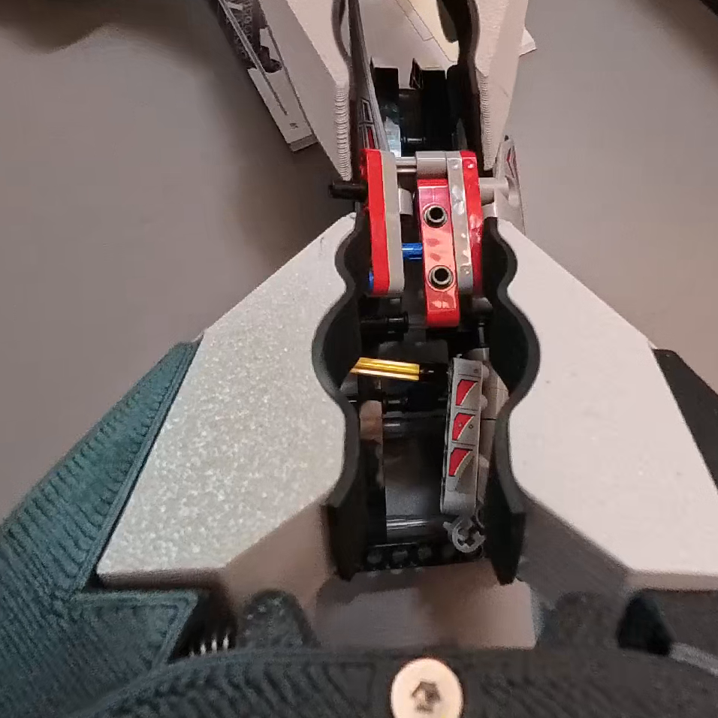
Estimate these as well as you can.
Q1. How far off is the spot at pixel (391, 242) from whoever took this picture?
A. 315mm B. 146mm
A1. B

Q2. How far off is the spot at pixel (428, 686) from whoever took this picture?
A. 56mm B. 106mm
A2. A

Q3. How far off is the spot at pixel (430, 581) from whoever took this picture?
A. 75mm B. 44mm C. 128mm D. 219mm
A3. D

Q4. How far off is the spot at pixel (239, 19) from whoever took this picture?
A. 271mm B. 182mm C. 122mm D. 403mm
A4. A

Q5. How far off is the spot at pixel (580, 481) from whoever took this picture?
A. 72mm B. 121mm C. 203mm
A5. A

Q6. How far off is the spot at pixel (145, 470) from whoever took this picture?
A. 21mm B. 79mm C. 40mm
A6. B

